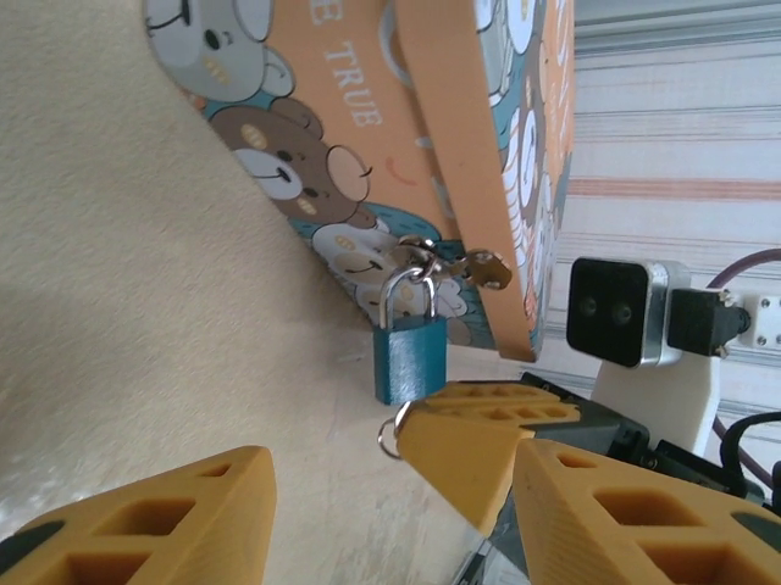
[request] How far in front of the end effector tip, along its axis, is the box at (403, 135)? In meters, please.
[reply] About 0.039 meters
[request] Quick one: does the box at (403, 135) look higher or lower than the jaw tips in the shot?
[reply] Higher
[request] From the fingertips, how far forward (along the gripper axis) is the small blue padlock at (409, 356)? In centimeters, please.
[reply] About 5.1 centimeters
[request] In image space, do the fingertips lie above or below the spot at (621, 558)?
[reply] Above
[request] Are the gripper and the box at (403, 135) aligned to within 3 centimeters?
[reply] Nope
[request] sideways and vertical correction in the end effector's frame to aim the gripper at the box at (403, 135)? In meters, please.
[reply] Right 0.003 meters, up 0.057 meters
